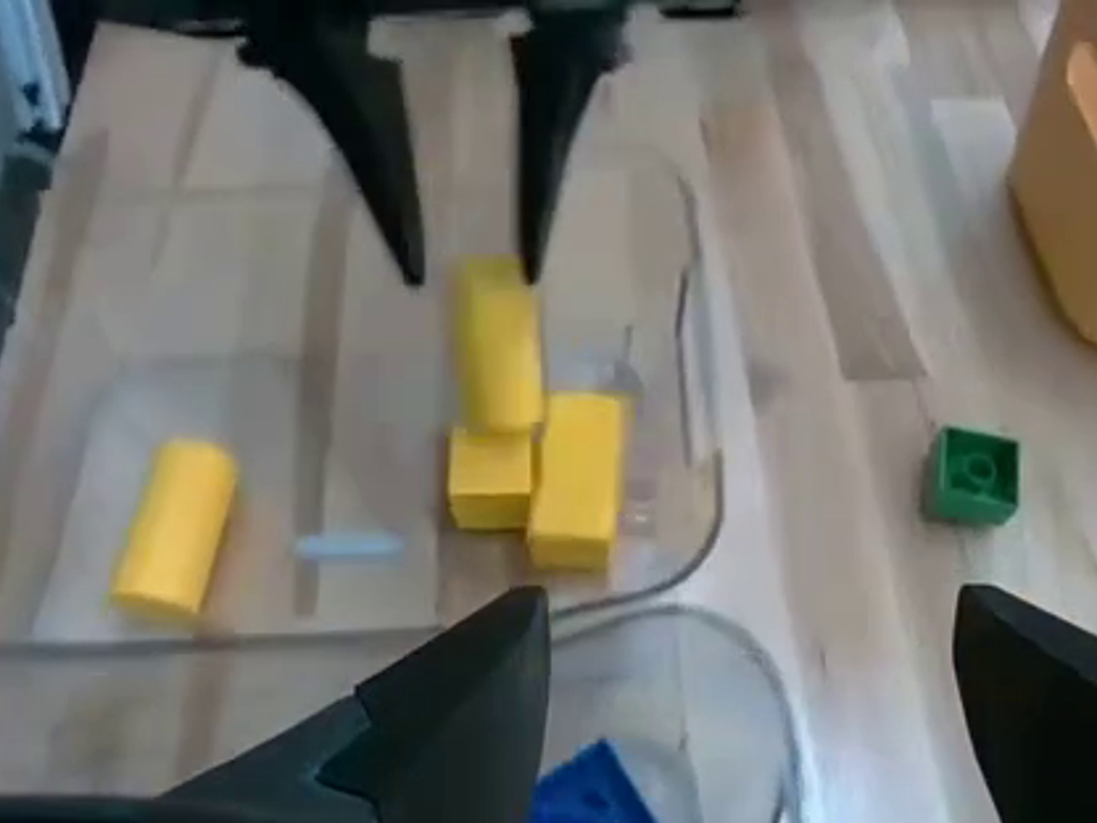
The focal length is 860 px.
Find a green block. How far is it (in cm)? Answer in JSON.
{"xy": [969, 491], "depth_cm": 33.6}
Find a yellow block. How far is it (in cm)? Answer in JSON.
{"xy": [162, 581], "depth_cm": 29.2}
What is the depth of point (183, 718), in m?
0.293
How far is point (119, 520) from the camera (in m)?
0.327
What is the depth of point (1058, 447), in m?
0.366
